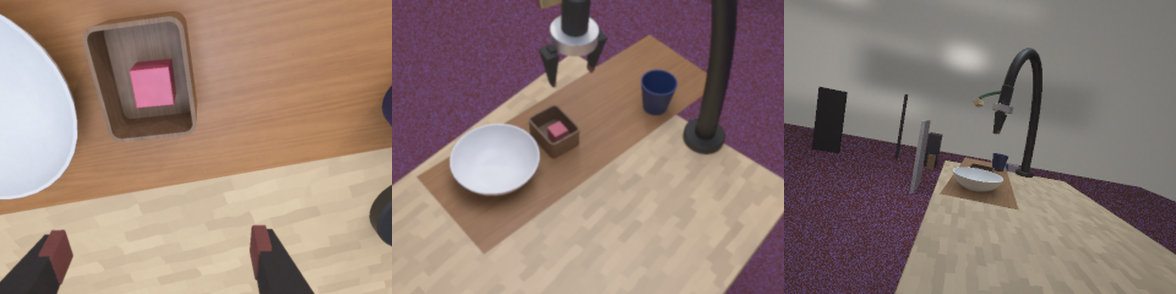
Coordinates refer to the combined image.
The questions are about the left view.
can u tell if the block at [154, 83] is left or right of gripper Answer: left
how far do the fingers have to go forward to get to the block at [154, 83] Answer: approx. 15.3 cm
